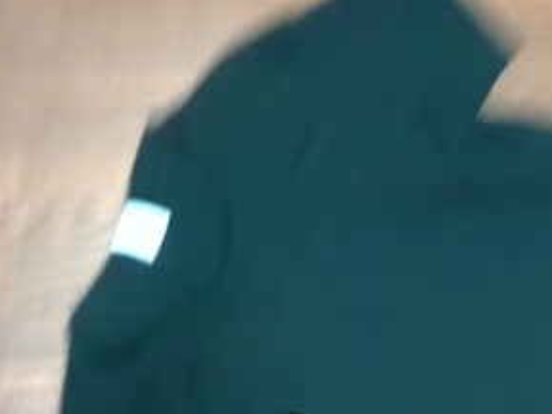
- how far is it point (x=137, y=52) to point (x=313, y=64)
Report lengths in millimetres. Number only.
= 152
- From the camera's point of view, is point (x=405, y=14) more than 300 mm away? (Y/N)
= Y
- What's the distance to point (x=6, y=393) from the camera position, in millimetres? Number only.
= 472
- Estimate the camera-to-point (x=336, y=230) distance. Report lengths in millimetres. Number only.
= 532
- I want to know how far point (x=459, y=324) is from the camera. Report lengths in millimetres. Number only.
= 522
